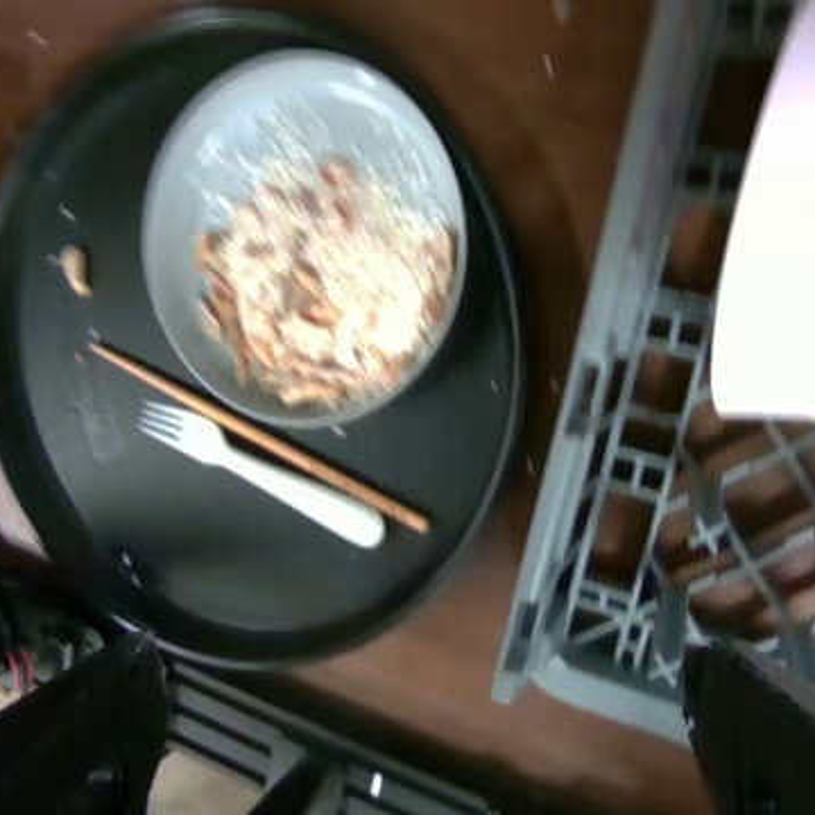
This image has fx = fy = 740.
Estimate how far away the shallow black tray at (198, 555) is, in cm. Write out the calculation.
Physical size ≈ 35.4 cm
Opposite edges: (108, 56), (392, 623)
Apparent size = √((392 − 108)² + (623 − 56)²) = 634 px
Distance = focal length × physical size ÷ apparent size = 740 × 35.4 ÷ 634 = 41.3 cm
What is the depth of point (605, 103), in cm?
34.0
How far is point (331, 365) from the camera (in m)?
0.39
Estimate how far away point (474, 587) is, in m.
0.39
